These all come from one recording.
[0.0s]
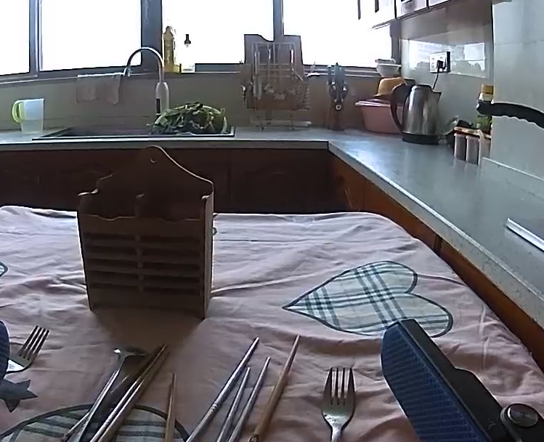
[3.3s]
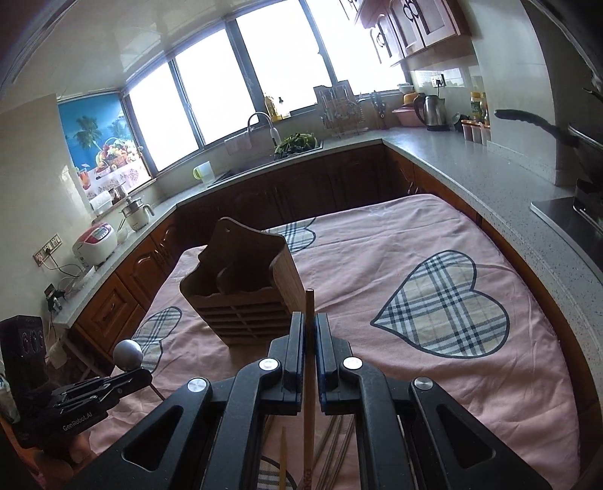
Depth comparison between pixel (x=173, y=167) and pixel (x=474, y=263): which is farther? pixel (x=173, y=167)
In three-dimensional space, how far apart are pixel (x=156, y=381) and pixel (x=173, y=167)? 2.13 m
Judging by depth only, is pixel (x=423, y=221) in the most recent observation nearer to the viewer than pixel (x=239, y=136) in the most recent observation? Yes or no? yes
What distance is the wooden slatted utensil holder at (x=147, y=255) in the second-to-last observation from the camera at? 0.47 m
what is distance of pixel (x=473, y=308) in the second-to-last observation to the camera 0.51 m
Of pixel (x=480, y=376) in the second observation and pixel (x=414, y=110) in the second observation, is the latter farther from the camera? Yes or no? yes
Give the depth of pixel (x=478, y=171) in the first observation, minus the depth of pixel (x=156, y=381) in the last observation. 0.81 m
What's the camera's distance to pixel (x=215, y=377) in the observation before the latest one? 0.39 m
